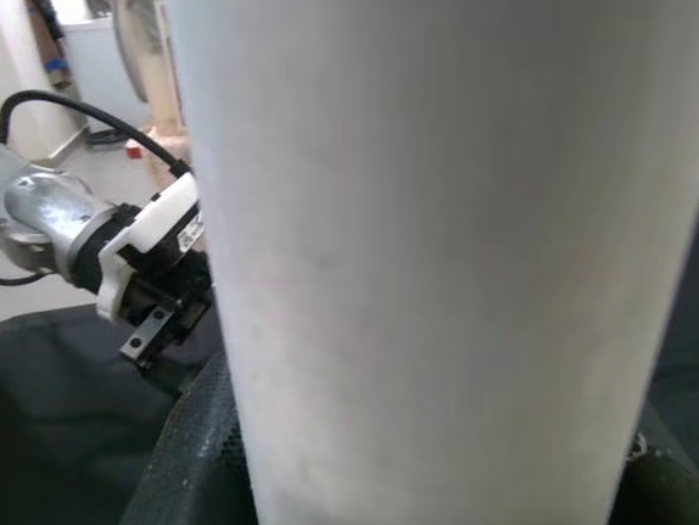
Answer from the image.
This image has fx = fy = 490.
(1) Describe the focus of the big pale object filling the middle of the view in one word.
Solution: Blurry
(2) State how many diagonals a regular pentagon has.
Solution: A regular pentagon has five diagonals.
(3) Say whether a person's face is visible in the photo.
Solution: No, there is no face visible in the photo.
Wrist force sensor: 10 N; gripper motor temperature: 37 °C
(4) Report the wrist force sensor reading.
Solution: 10 N
(5) Of the surface at (476,277) and the surface at (627,478), which sits deeper in the scene?
Solution: When the surface at (476,277) and the surface at (627,478) are compared by camera distance, the farther is the surface at (627,478).
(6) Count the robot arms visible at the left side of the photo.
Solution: There is one robot arm visible at the left side.
